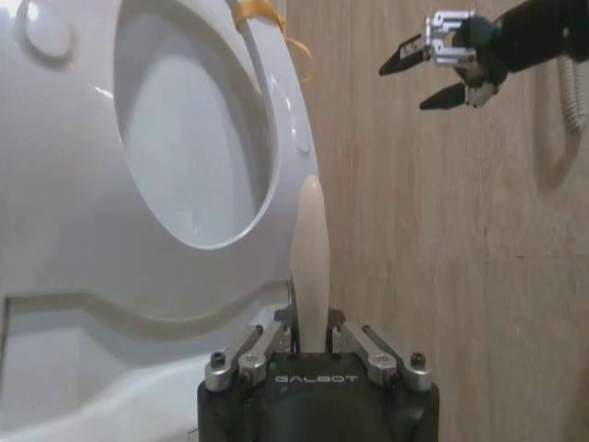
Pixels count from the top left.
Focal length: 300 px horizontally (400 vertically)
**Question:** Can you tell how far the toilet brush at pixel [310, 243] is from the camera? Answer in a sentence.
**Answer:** From the viewpoint of this photo, the toilet brush at pixel [310, 243] is 17.2 cm away.

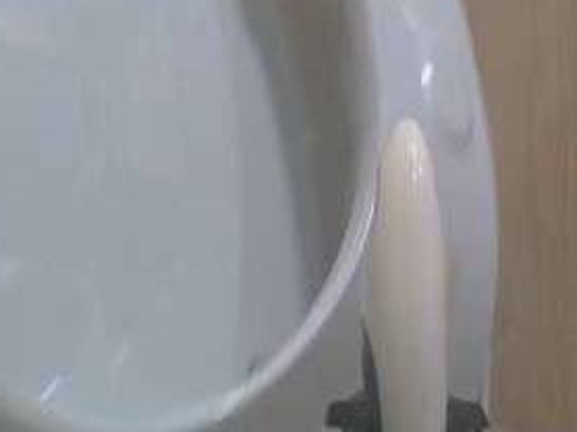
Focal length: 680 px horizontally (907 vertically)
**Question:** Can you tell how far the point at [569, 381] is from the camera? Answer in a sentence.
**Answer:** From the viewpoint of this photo, the point at [569, 381] is 61.3 cm away.

